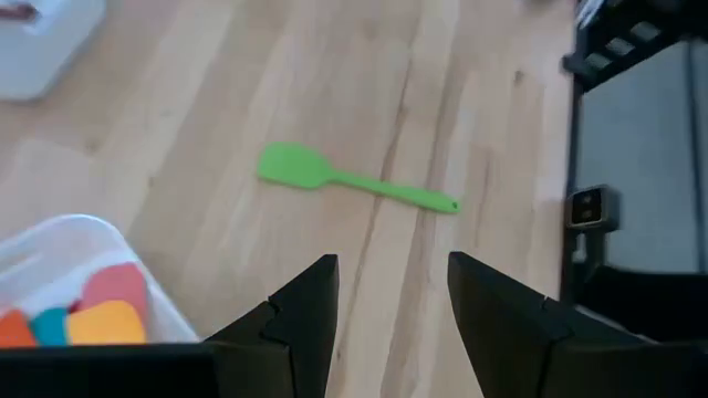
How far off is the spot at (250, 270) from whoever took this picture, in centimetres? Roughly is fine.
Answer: About 28 centimetres.
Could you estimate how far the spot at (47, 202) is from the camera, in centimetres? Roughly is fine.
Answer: About 25 centimetres.
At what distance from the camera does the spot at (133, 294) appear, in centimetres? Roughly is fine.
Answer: About 21 centimetres.
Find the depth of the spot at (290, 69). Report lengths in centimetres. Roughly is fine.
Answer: About 35 centimetres.
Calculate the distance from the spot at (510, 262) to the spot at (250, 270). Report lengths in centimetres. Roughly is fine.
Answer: About 25 centimetres.
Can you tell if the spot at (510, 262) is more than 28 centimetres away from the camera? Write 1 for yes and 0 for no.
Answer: 1
